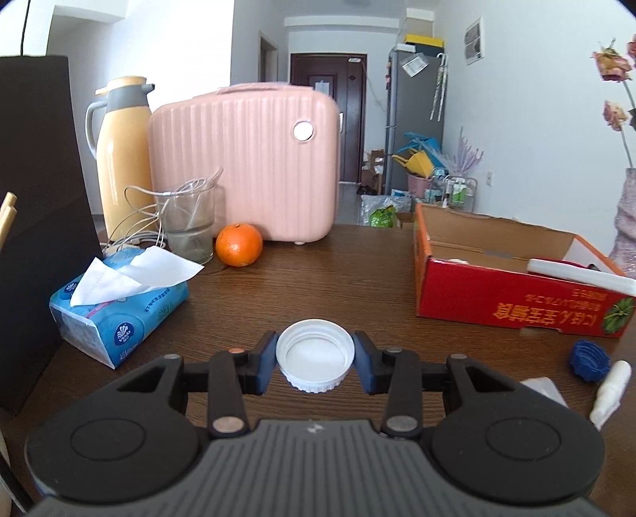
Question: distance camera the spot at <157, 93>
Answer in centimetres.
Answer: Along the camera's viewing axis, the spot at <157, 93> is 222.6 cm out.

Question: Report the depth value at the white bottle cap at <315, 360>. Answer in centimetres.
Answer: The white bottle cap at <315, 360> is at a depth of 13.6 cm.

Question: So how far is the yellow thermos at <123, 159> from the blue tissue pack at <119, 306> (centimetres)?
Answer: The 3D distance between the yellow thermos at <123, 159> and the blue tissue pack at <119, 306> comes to 33.9 cm.

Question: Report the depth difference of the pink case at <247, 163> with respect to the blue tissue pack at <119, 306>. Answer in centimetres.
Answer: Depth-wise, the pink case at <247, 163> exceeds the blue tissue pack at <119, 306> by 17.9 cm.

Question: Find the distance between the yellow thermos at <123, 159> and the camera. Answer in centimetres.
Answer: The camera is separated from the yellow thermos at <123, 159> by 41.7 cm.

